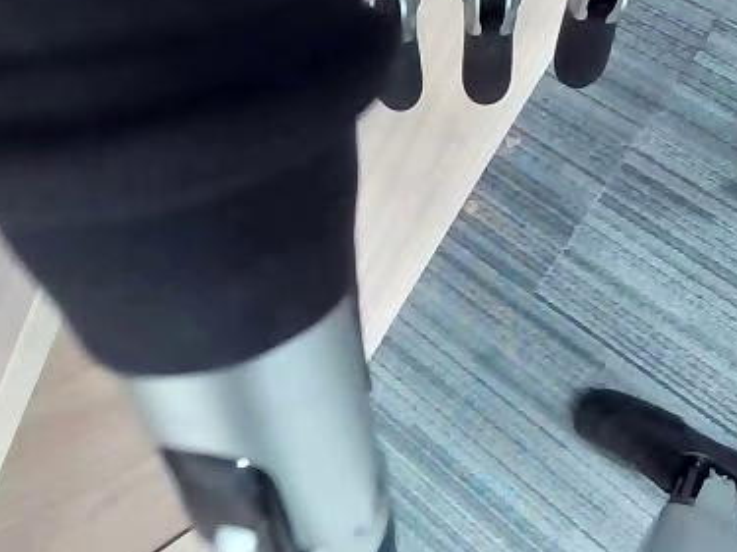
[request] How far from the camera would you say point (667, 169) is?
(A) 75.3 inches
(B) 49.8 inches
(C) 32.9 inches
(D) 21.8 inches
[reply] D
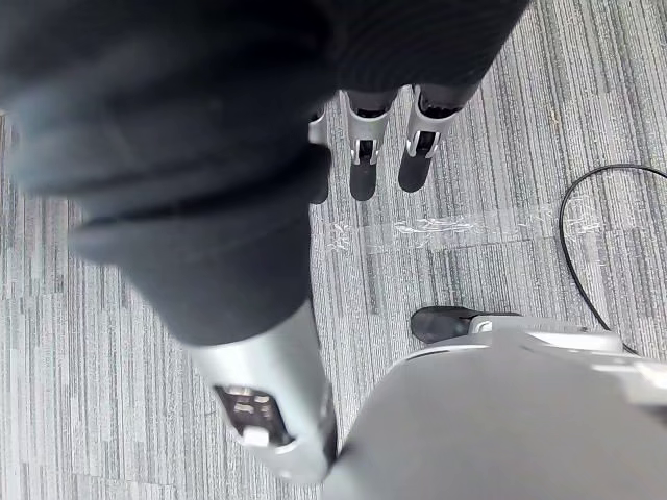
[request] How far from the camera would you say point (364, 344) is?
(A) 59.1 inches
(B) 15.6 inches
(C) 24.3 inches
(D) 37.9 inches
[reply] C
